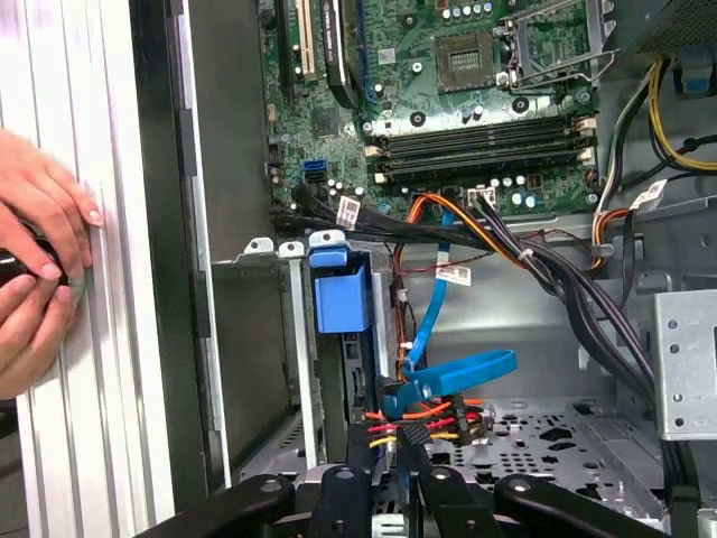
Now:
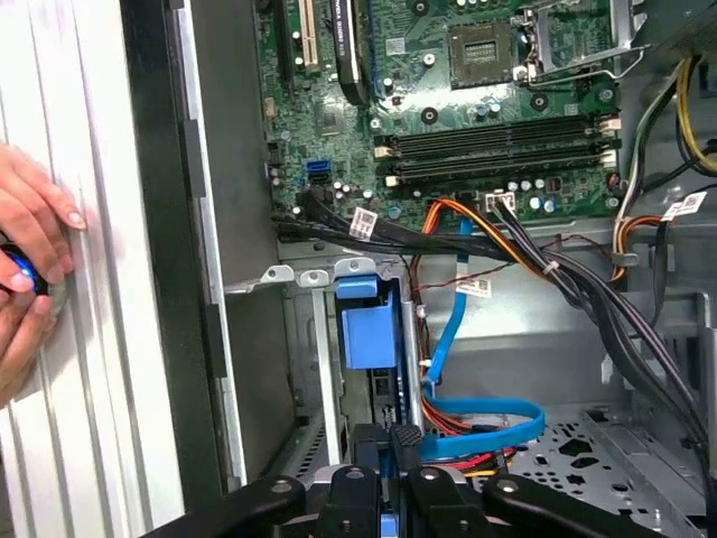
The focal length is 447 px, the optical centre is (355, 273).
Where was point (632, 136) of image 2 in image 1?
[610, 135]
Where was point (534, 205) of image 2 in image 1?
[516, 201]
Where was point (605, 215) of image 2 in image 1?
[586, 211]
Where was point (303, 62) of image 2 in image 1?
[301, 71]
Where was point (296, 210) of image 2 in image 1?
[293, 206]
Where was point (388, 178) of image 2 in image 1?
[376, 175]
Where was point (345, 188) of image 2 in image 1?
[338, 186]
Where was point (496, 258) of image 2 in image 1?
[475, 247]
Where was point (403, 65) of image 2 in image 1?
[394, 73]
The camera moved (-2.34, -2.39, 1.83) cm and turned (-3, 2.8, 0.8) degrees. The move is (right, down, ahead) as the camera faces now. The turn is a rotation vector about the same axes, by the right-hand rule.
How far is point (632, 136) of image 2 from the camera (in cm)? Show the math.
Same point in image 1: (610, 135)
Lens distortion: small
Corrected for the turn = (610, 135) rotated by (3, -2.8, -0.8) degrees = (584, 110)
Disparity in x = 584 - 632 = -48 px
Pixels from centre = 584 - 355 = 229 px
Depth = (focal length * move right - pixels from centre * move ahead) / disparity = (447 * (-2.34) - 229 * 1.83) / (-48) = (-1045.98 - 419.07) / (-48) = -1465.05 / (-48) = 30.5 cm
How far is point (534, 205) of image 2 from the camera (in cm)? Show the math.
Same point in image 1: (516, 201)
Lens distortion: small
Corrected for the turn = (516, 201) rotated by (3, -2.8, -0.8) degrees = (492, 176)
Disparity in x = 492 - 534 = -42 px
Pixels from centre = 492 - 355 = 137 px
Depth = (focal length * move right - pixels from centre * move ahead) / disparity = (447 * (-2.34) - 137 * 1.83) / (-42) = (-1045.98 - 250.71) / (-42) = -1296.69 / (-42) = 30.9 cm
